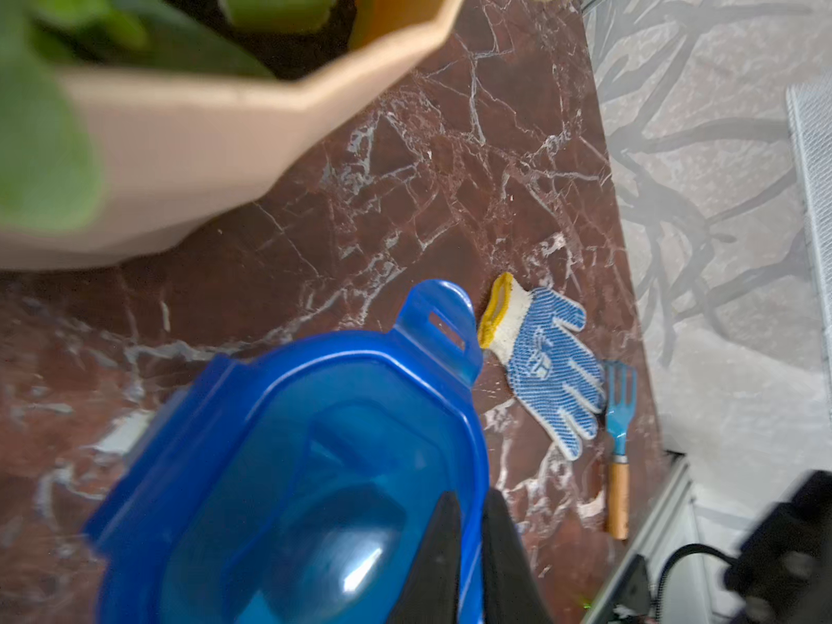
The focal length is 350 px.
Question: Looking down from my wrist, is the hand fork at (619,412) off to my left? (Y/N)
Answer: N.

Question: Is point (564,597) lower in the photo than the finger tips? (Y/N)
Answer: Y.

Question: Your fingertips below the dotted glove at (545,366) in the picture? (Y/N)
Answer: Y.

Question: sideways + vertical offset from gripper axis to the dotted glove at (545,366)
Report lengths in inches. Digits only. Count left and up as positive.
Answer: (-3.1, -4.8)

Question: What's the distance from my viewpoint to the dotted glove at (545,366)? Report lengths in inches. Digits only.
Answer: 14.1

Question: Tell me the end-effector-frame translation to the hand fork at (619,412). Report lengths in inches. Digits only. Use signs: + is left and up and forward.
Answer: (-7.3, -8.3, 10.6)

